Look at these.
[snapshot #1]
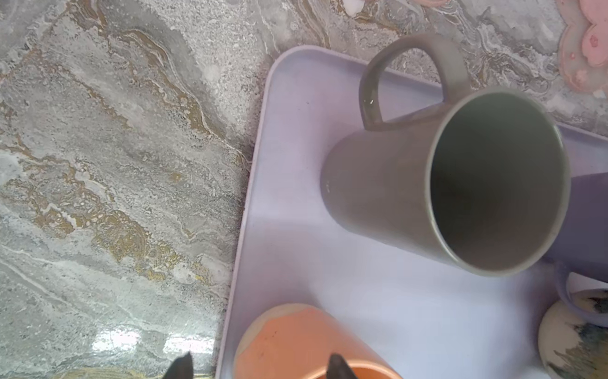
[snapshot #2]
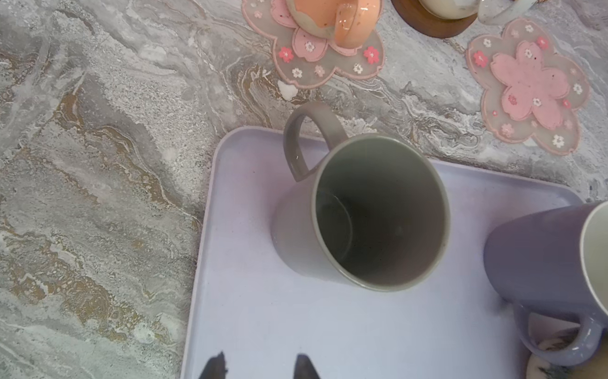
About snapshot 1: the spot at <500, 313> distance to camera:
309 mm
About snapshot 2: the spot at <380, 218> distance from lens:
243 mm
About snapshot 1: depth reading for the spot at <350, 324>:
256 mm
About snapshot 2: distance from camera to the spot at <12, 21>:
240 mm
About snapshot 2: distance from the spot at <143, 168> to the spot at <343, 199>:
173 mm
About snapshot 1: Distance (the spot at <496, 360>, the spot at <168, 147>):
332 mm
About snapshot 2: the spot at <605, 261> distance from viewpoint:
299 mm
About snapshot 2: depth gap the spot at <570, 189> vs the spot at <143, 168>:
106 mm
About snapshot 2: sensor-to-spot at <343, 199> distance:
279 mm
